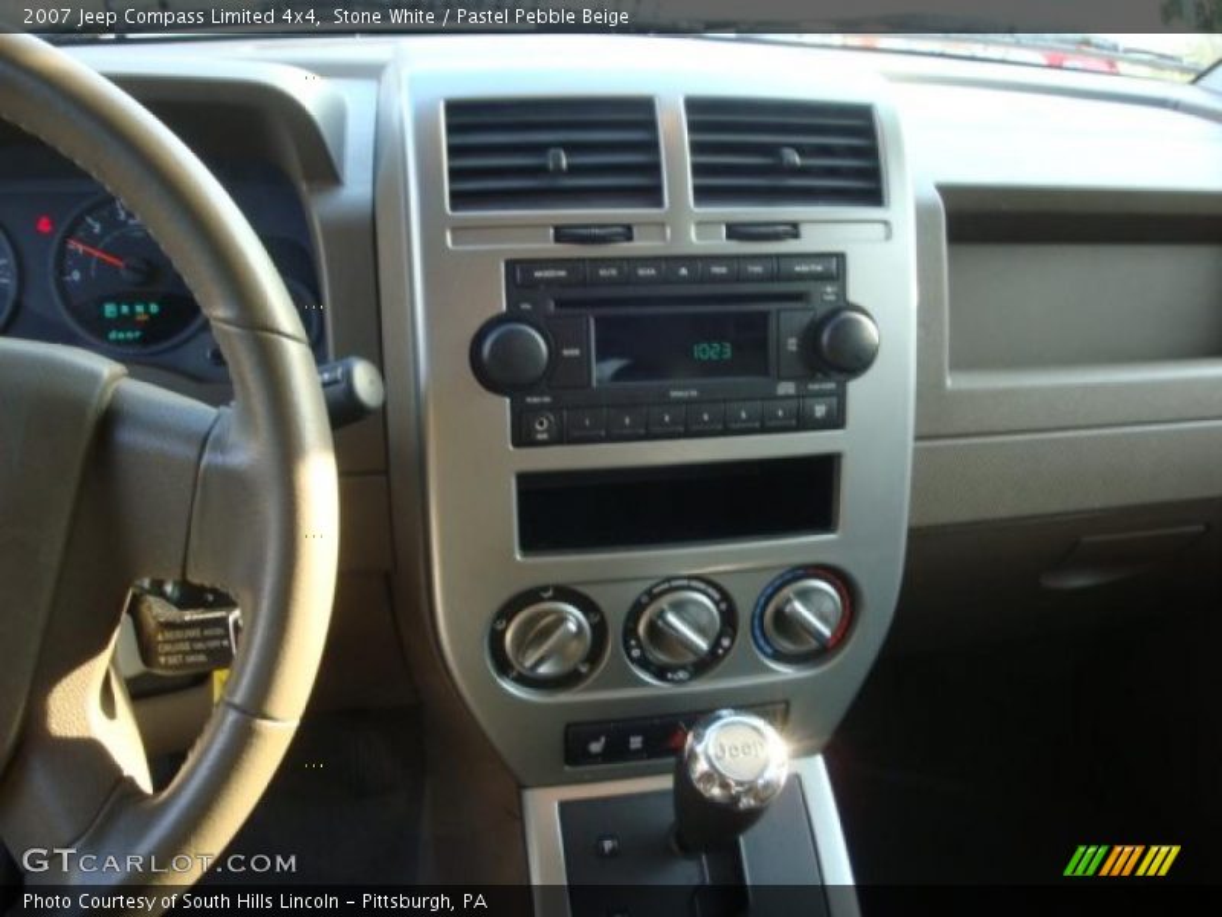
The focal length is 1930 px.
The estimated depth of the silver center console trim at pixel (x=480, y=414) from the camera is 106.4 cm.
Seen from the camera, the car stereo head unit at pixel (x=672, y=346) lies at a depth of 109.5 cm.
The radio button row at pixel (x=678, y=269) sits 107.6 cm from the camera.
